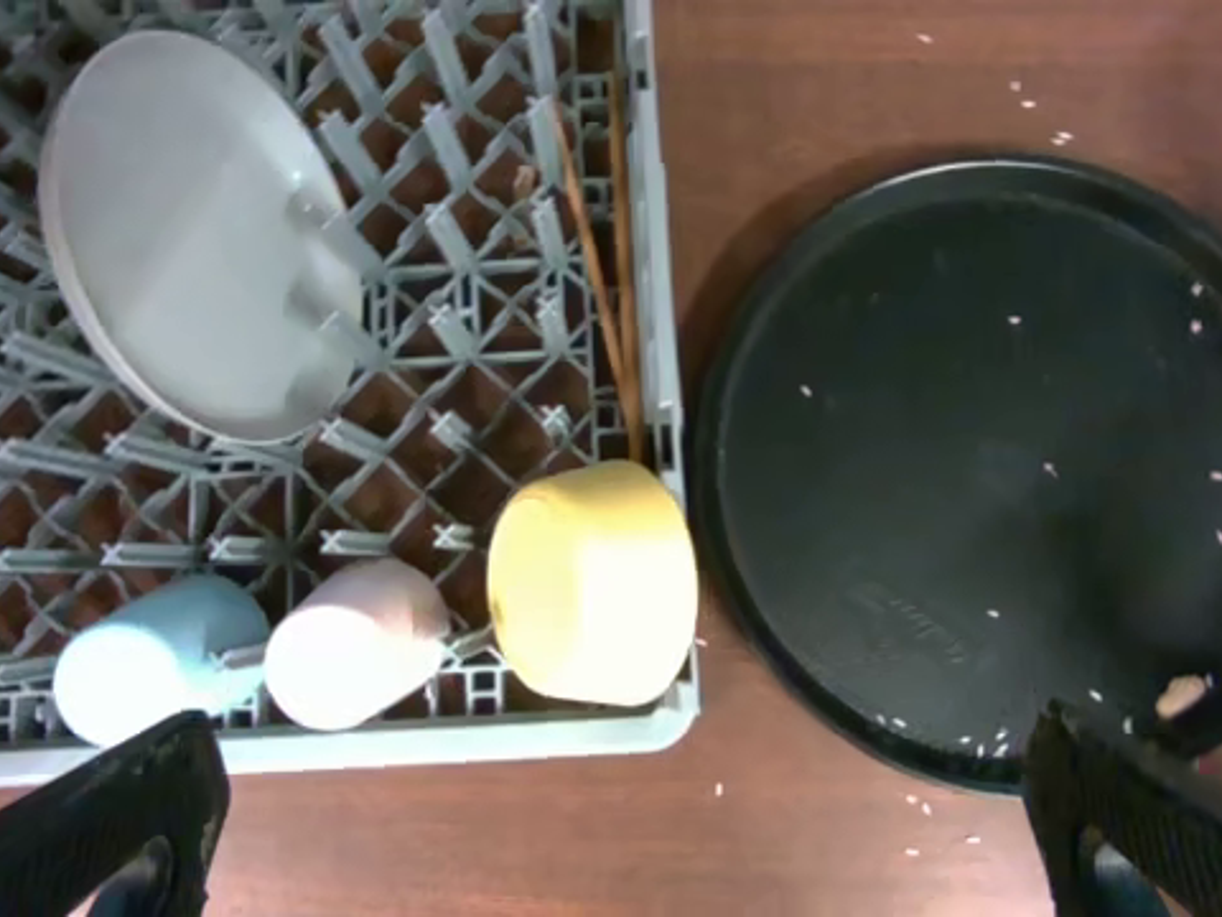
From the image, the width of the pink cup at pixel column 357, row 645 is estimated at 0.065 m.
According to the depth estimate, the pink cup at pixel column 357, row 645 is 0.369 m from the camera.
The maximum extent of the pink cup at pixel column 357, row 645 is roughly 0.096 m.
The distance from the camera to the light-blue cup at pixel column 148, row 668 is 0.365 m.
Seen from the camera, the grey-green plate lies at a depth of 0.390 m.
